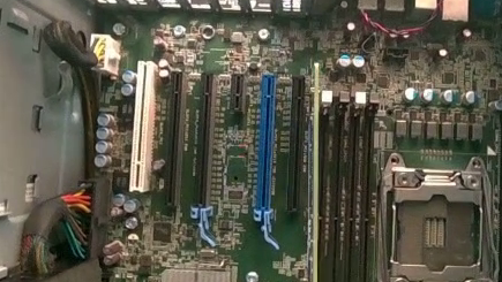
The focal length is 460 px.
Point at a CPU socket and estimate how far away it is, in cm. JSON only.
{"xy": [431, 233], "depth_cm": 30.5}
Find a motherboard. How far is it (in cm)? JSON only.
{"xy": [331, 112], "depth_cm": 30.8}
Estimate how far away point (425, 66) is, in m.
0.32
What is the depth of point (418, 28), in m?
0.32
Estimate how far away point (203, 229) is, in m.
0.29
